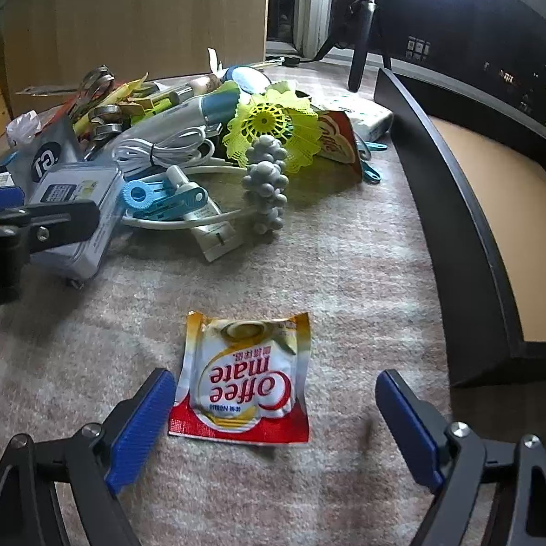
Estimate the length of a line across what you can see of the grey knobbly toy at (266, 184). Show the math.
Actual size ≈ 2.3 cm
Edges: (242, 184), (287, 184)
Size in the image = 287 - 242 = 45 px
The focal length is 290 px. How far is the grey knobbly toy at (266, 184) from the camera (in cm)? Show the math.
Depth = focal length * actual size / size in the image = 290 * 2.3 / 45 = 14.8 cm
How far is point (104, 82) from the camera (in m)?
0.161
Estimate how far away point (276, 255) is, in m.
0.163
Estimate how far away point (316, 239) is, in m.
0.170
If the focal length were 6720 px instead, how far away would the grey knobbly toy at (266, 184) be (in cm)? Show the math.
Depth = focal length * actual size / size in the image = 6720 * 2.3 / 45 = 343.5 cm
